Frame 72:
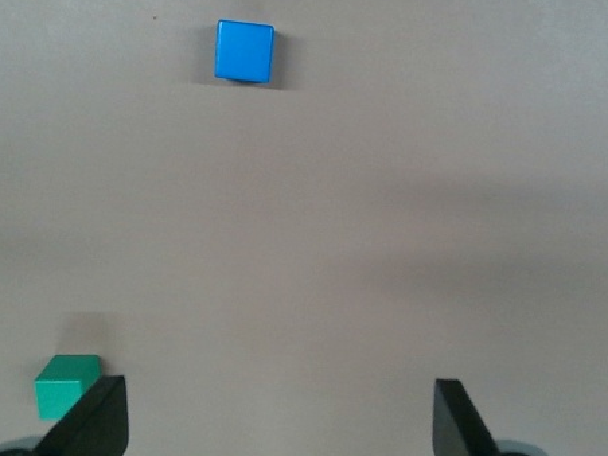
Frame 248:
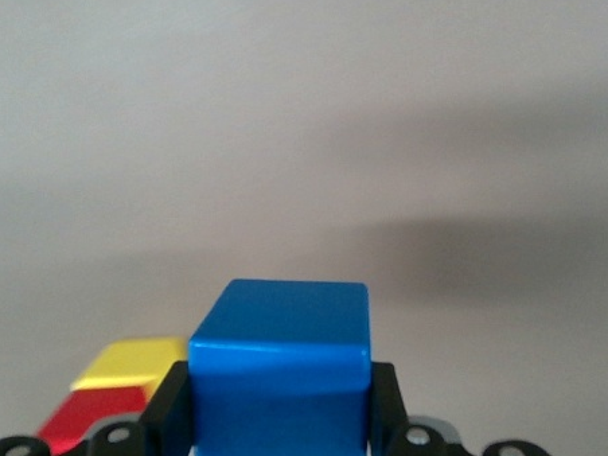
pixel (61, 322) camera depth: 36 centimetres.
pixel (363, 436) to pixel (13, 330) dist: 32 centimetres.
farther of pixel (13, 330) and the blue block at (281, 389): Pixel (13, 330).
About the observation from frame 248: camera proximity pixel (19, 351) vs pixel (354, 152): Pixel (354, 152).
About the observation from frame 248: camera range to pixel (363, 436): 14 centimetres.
